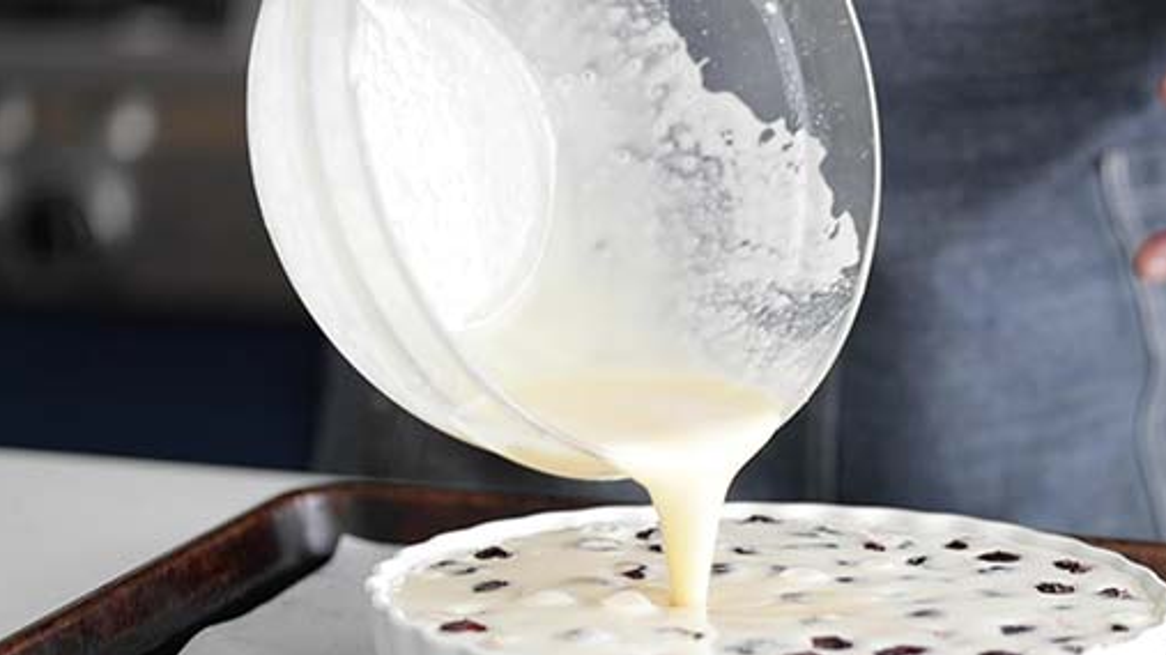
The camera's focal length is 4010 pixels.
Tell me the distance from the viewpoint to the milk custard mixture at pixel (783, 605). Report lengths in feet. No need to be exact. roughly 4 feet
